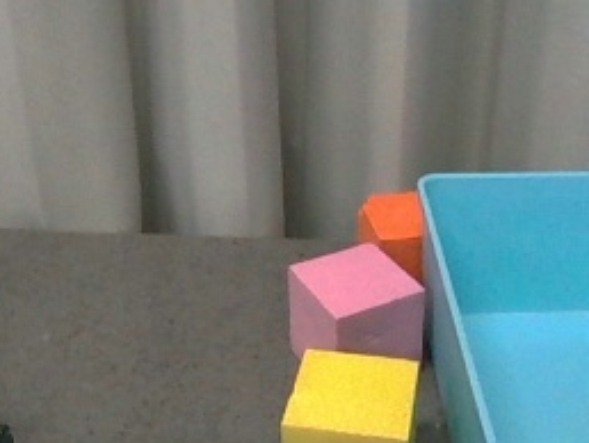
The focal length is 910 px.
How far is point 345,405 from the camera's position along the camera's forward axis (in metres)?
0.430

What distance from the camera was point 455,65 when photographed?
683mm

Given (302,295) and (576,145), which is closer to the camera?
(302,295)

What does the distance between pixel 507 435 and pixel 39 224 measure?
1.332 ft

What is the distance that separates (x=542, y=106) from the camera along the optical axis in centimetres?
66.4

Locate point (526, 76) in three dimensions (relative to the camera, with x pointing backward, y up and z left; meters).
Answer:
(-0.675, 0.107, -0.171)

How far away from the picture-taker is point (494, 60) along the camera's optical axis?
694 mm

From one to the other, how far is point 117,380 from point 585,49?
37.9cm

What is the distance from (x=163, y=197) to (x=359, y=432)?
35.7cm

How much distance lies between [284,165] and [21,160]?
201mm

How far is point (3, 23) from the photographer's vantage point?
2.101 feet

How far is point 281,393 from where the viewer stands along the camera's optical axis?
1.763ft

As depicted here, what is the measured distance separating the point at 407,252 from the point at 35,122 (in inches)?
11.43

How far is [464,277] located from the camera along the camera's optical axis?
592 millimetres

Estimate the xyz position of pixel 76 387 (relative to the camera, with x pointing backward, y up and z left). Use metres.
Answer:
(-0.545, -0.100, 0.131)

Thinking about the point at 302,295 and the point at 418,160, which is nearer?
the point at 302,295

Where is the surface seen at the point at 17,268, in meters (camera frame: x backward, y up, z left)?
(-0.665, -0.034, 0.203)

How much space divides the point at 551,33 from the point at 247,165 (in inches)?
9.23

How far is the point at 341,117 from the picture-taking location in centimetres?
69.4

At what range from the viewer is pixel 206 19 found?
61.9cm
